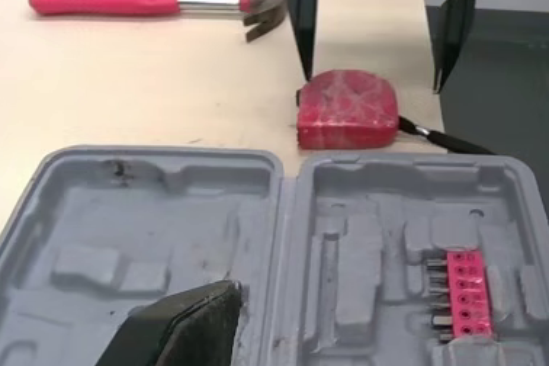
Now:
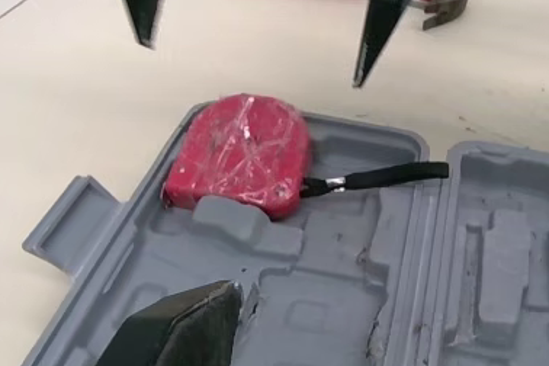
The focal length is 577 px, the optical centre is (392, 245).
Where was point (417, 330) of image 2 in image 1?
[276, 345]
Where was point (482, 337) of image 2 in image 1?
[342, 339]
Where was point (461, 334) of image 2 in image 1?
[323, 340]
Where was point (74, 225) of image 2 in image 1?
out of view
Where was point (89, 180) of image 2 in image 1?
out of view
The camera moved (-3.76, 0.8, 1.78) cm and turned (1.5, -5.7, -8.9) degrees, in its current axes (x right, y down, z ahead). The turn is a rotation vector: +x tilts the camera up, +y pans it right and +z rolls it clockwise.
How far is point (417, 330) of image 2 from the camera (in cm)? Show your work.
In image 1: (276, 345)
Lens distortion: small
Corrected for the turn = (276, 345) rotated by (-1.5, 5.7, 8.9) degrees = (319, 344)
Disparity in x = 319 - 417 = -98 px
Pixels from centre = 319 - 392 = -73 px
Depth = (focal length * move right - pixels from centre * move ahead) / disparity = (577 * (-3.76) - (-73) * 1.78) / (-98) = (-2169.52 - (-129.94)) / (-98) = -2039.58 / (-98) = 20.8 cm
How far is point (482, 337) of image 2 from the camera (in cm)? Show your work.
In image 1: (342, 339)
Lens distortion: small
Corrected for the turn = (342, 339) rotated by (-1.5, 5.7, 8.9) degrees = (384, 350)
Disparity in x = 384 - 482 = -98 px
Pixels from centre = 384 - 392 = -8 px
Depth = (focal length * move right - pixels from centre * move ahead) / disparity = (577 * (-3.76) - (-8) * 1.78) / (-98) = (-2169.52 - (-14.24)) / (-98) = -2155.28 / (-98) = 22.0 cm
